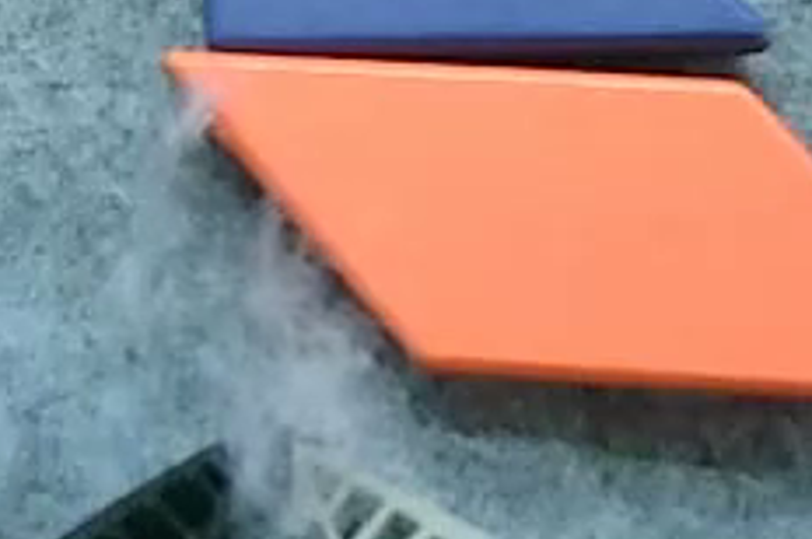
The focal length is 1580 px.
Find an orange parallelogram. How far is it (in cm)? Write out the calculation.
Position in the image: (537, 222)
Opposite edges: (588, 379), (608, 75)
Apparent span = √((608 - 588)² + (379 - 75)²) = 305 px
Real span ≈ 2.4 cm
Depth = focal length · real span / apparent span = 1580 · 2.4 / 305 = 12.4 cm
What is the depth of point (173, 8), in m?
0.139
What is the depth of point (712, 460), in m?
0.132
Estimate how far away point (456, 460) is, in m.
0.133
